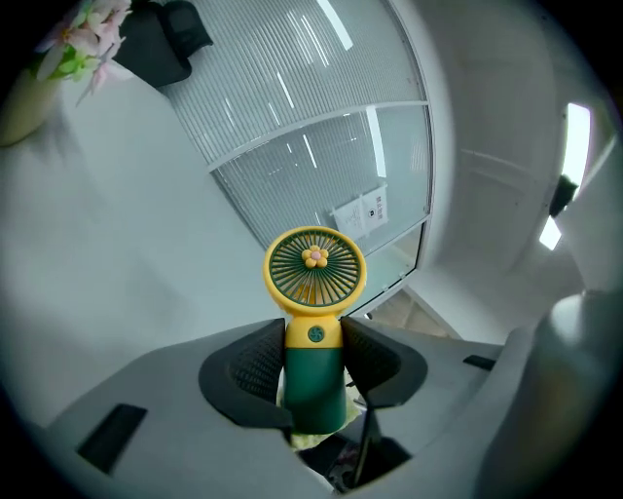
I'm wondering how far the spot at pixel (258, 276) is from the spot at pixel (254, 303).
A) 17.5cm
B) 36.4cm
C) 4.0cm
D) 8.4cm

A

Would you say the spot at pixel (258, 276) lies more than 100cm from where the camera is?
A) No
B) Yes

A

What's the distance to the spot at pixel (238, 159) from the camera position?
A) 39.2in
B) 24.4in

B

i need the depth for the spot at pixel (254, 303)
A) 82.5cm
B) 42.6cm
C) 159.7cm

B

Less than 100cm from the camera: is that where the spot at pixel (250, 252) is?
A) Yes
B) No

A

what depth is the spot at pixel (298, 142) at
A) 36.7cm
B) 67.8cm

B

